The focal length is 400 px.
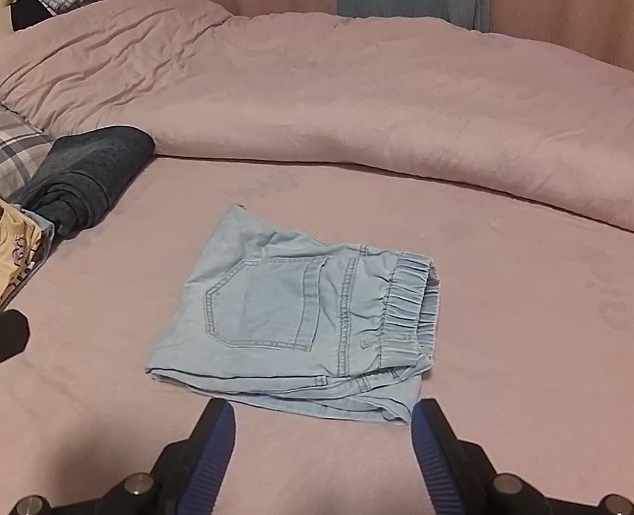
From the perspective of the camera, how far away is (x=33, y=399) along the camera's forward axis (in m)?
0.32

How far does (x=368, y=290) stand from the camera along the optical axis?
33.1 centimetres

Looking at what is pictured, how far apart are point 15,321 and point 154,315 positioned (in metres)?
0.25

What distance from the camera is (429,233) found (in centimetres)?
44.2

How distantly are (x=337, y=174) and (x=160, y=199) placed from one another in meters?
0.27

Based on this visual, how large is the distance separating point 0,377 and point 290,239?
39.1cm

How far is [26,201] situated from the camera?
486 mm

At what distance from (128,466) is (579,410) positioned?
399 mm

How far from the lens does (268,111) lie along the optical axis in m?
0.56

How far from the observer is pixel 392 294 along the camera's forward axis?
32.5cm

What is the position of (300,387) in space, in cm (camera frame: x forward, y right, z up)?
(30.1, -1.3, -10.4)

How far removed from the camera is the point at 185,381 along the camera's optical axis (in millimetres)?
318

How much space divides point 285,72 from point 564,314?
0.69 m

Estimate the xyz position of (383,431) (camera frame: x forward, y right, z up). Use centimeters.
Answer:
(28.1, 5.2, -13.6)

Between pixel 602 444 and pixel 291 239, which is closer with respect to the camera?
pixel 602 444

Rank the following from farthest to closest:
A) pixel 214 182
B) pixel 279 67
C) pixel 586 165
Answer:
pixel 279 67
pixel 214 182
pixel 586 165

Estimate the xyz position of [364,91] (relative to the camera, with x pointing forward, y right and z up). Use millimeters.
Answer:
(608, 76, 281)

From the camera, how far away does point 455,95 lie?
0.59 m

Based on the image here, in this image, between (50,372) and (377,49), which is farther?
(377,49)

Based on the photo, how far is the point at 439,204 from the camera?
48.1 centimetres

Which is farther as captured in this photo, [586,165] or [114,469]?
[586,165]

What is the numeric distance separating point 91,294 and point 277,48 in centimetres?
75.9

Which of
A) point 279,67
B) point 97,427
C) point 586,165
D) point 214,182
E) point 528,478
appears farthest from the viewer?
point 279,67
